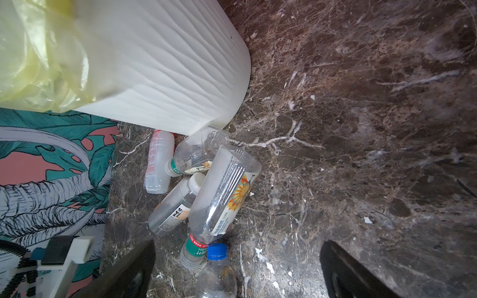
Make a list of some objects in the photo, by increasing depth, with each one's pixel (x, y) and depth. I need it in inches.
1. white trash can: [181, 66]; 8.0 in
2. clear plastic bottle: [225, 186]; 9.1 in
3. clear plastic bottle: [217, 279]; 10.1 in
4. clear plastic bottle: [196, 153]; 11.1 in
5. clear plastic bottle: [175, 208]; 11.9 in
6. clear plastic bottle: [157, 180]; 14.0 in

